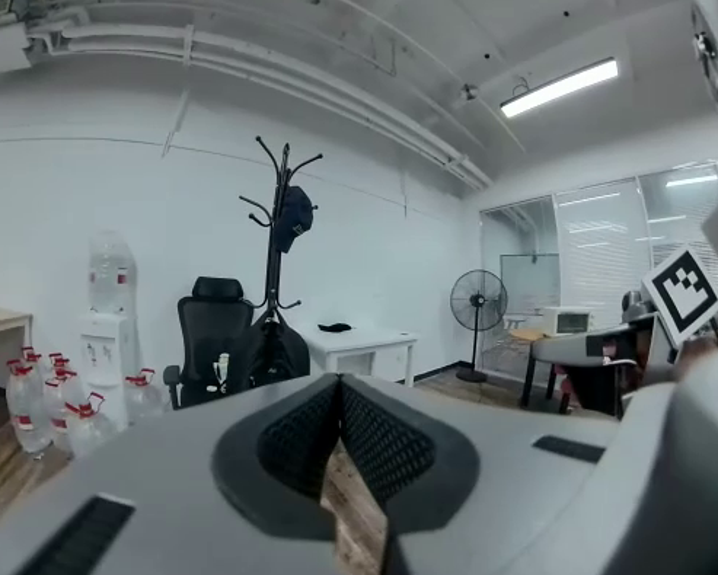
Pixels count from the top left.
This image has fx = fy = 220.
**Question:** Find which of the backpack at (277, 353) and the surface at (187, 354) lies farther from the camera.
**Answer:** The surface at (187, 354)

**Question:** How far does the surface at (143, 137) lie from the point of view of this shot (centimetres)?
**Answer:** 97 cm

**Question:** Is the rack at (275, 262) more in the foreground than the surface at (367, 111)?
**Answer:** Yes

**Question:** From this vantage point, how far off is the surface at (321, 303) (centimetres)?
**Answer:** 188 cm

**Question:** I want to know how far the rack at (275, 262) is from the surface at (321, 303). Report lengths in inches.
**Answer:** 43 in

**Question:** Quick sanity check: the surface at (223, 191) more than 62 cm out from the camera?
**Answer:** Yes

